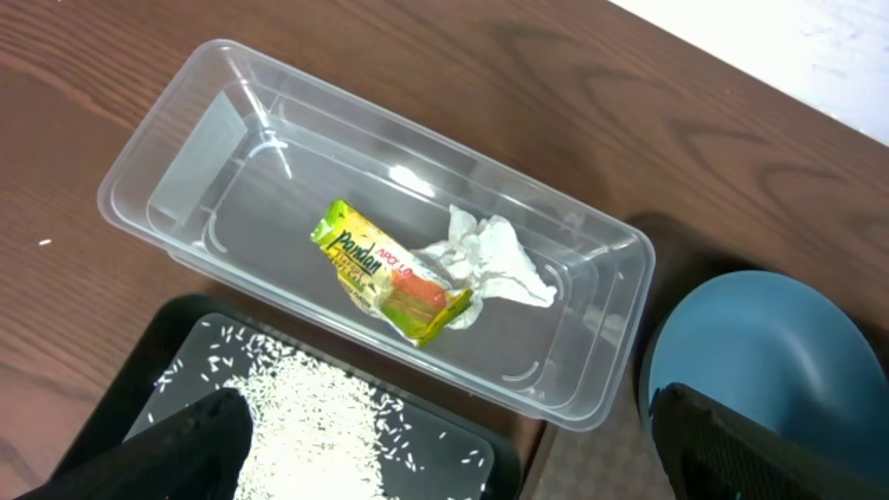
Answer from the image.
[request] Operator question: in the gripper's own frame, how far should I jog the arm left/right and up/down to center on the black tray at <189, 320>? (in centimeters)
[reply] 19.2 cm to the left / 12.1 cm down
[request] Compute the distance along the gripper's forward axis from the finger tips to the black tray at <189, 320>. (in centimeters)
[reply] 20.5 cm
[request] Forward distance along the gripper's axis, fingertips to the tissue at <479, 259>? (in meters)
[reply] 0.231 m
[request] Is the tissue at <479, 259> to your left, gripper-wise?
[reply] no
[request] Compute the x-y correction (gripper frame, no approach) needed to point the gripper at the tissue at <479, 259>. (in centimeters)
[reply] 2.4 cm to the right / 8.3 cm down
